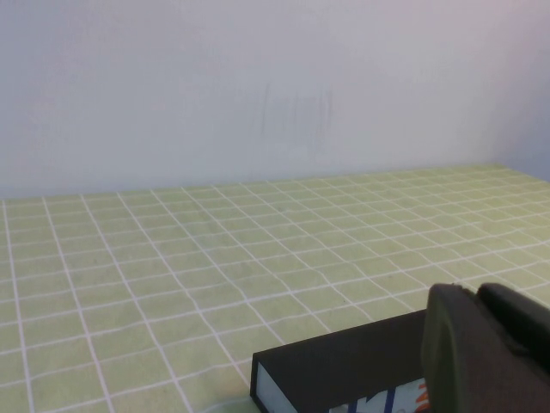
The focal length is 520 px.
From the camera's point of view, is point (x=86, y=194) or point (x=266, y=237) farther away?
point (x=86, y=194)

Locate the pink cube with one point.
Not found.

